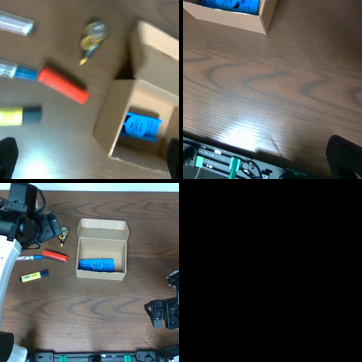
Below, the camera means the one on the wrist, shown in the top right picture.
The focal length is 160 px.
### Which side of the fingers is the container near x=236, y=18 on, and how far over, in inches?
Taken left-right from the claw, the container near x=236, y=18 is located 1 in left.

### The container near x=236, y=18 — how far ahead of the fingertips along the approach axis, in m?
Along the tool axis, the container near x=236, y=18 sits beyond the tool tip by 0.29 m.

